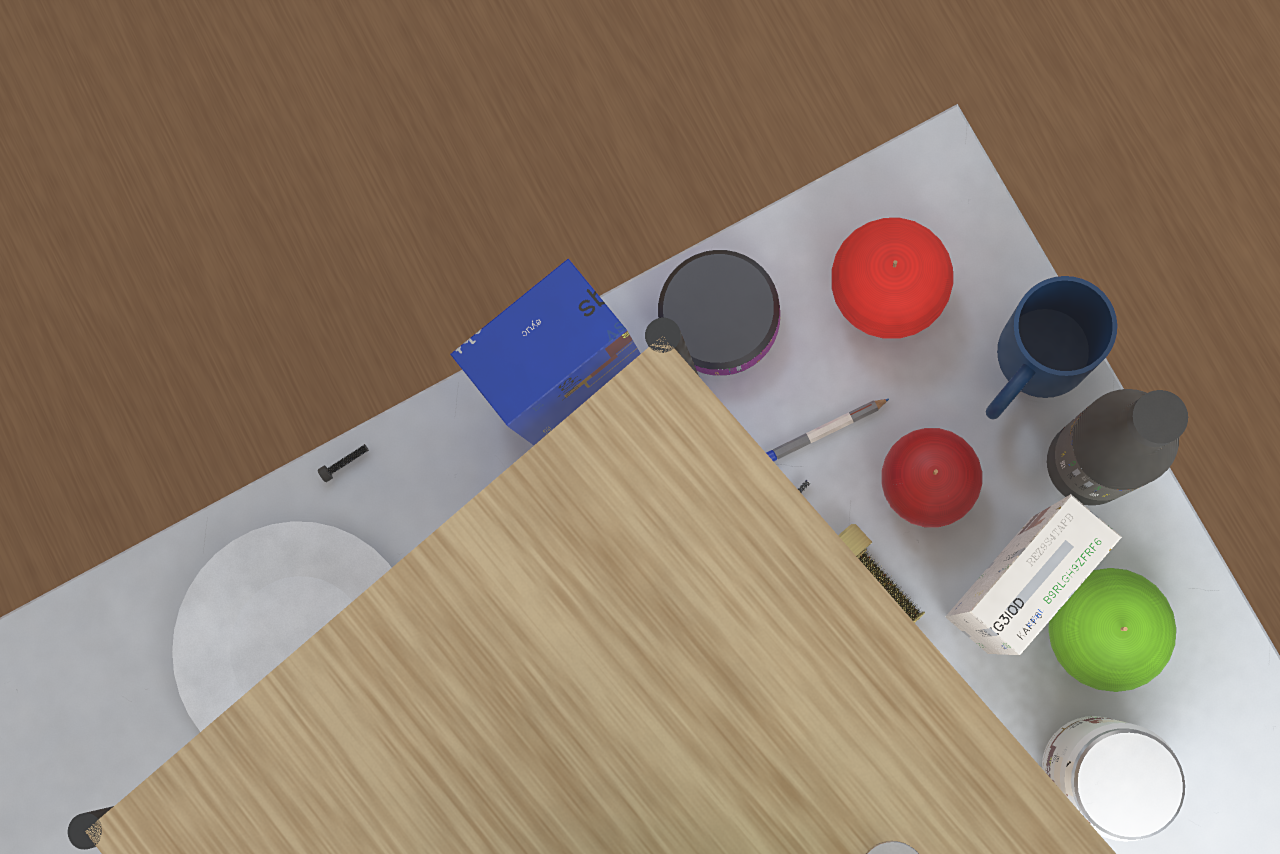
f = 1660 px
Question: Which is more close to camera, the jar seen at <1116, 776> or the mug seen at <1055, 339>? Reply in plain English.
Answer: Out of the jar seen at <1116, 776> and the mug seen at <1055, 339>, closest to the camera is the jar.

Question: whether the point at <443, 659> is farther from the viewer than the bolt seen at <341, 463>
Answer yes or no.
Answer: no

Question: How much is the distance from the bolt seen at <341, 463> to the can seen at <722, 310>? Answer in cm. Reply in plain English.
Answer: The bolt seen at <341, 463> and the can seen at <722, 310> are 29.5 cm apart.

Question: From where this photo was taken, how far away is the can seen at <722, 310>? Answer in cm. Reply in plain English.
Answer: The distance between the lens and the can seen at <722, 310> is 115.3 cm.

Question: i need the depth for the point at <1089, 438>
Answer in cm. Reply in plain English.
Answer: From the lens, the point at <1089, 438> is about 100.2 cm away.

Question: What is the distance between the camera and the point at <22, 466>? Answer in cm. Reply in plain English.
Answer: The scene depth at the point at <22, 466> is 209.0 cm.

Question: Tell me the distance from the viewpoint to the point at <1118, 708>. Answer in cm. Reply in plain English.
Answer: The photo places the point at <1118, 708> at a depth of 112.5 cm.

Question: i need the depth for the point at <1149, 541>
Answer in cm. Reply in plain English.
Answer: From the viewpoint of this photo, the point at <1149, 541> is 113.7 cm away.

